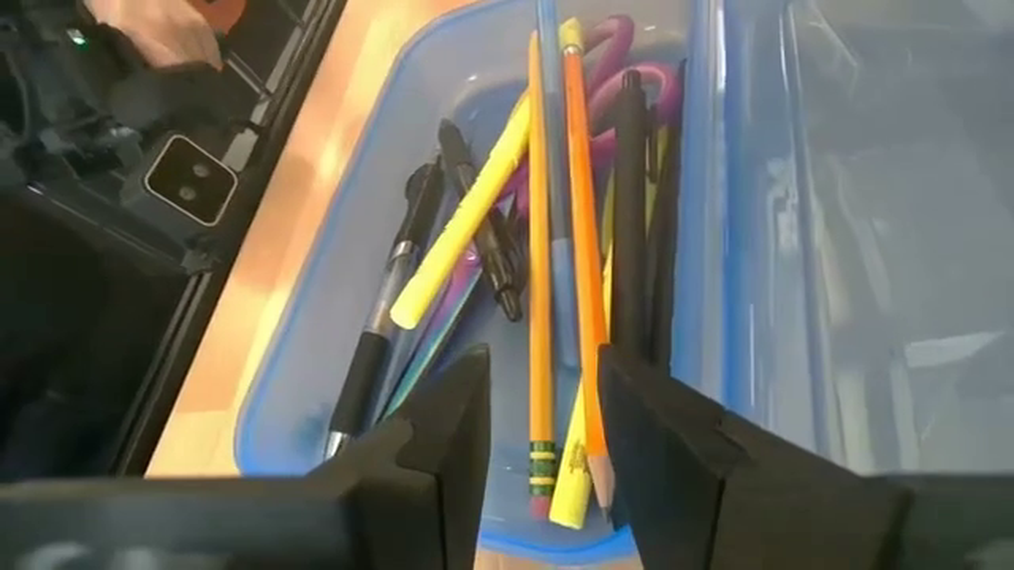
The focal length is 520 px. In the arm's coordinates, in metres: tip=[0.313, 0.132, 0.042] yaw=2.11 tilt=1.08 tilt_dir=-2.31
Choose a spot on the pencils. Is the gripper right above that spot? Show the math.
Pencils: pixel (541, 273)
Spot straight below the gripper: (600, 416)
Offset right in the picture ≈ -0.013 m
Offset up in the picture ≈ 0.047 m
Picture right, in the arm's axes = (cos(yaw), sin(yaw)) = (cos(2.11), sin(2.11)) = (-0.513, 0.858)
Picture up, in the arm's axes = (-sin(yaw), cos(yaw)) = (-0.858, -0.513)
Move = offset right * picture right + offset up * picture up = -0.013 * (-0.513, 0.858) + 0.047 * (-0.858, -0.513) = (-0.034, -0.035) m
New position = tip + move = (0.313, 0.132) + (-0.034, -0.035) = (0.279, 0.097) m
Length of the move = sqrt((-0.034)^2 + (-0.035)^2) = 0.049 m
Lined up (within 0.02 m)? 0.049 >= 0.02, so no
